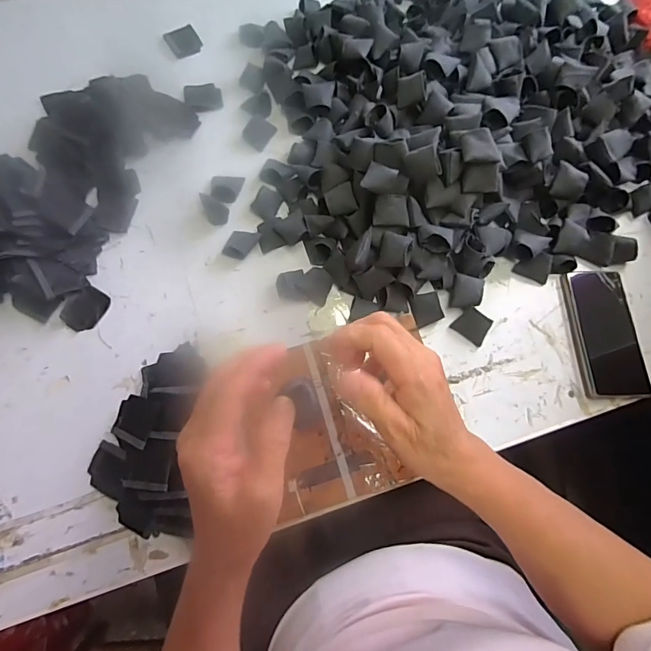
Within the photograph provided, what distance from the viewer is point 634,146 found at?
56.8 centimetres

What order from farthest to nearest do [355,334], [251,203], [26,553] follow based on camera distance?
[251,203] → [26,553] → [355,334]

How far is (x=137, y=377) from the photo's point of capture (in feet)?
1.584

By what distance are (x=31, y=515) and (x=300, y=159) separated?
526 millimetres

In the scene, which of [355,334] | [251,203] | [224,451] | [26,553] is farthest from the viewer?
[251,203]

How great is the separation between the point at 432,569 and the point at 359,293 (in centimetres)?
30.3

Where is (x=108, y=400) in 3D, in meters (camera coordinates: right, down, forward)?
(-0.249, 0.086, 0.476)

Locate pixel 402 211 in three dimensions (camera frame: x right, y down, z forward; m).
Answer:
(0.090, -0.133, 0.478)

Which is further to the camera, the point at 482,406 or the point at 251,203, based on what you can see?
the point at 251,203

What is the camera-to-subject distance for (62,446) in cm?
46.0

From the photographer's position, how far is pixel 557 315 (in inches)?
20.74

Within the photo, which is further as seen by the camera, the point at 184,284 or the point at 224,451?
the point at 184,284

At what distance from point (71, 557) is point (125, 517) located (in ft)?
0.207

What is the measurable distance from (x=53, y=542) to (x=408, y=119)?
24.99 inches

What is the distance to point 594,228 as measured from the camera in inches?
21.48

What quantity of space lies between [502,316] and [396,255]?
167 mm

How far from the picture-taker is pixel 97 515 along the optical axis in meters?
0.441

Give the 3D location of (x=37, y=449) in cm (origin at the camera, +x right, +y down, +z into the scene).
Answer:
(-31.7, 13.6, 45.6)

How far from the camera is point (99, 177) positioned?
549mm

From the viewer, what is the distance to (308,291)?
1.693 ft

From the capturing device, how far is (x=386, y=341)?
0.249 metres

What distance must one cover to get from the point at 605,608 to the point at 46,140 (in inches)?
29.82

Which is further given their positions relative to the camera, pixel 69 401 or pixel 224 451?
pixel 69 401
